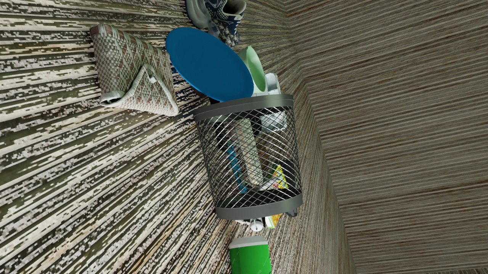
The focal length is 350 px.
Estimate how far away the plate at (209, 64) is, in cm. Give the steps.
Edge pixels: (170, 32), (249, 97)
Actual size ~ 23.0 cm
Size in pixels = sqrt((249 - 170)**2 + (97 - 32)**2) = 102 px
Depth = focal length * actual size / size in pixels = 350 * 23.0 / 102 = 78.9 cm
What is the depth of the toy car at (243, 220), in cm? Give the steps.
Edge pixels: (246, 188), (237, 222)
Actual size ~ 8.9 cm
Size in pixels = sqrt((246 - 237)**2 + (222 - 188)**2) = 35 px
Depth = focal length * actual size / size in pixels = 350 * 8.9 / 35 = 89.0 cm
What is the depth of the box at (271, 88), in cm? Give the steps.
Edge pixels: (265, 74), (278, 130)
Actual size ~ 19.8 cm
Size in pixels = sqrt((278 - 265)**2 + (130 - 74)**2) = 57 px
Depth = focal length * actual size / size in pixels = 350 * 19.8 / 57 = 121.6 cm
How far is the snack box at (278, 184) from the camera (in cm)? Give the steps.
Edge pixels: (281, 165), (269, 228)
Actual size ~ 20.3 cm
Size in pixels = sqrt((281 - 269)**2 + (228 - 165)**2) = 64 px
Depth = focal length * actual size / size in pixels = 350 * 20.3 / 64 = 111.0 cm
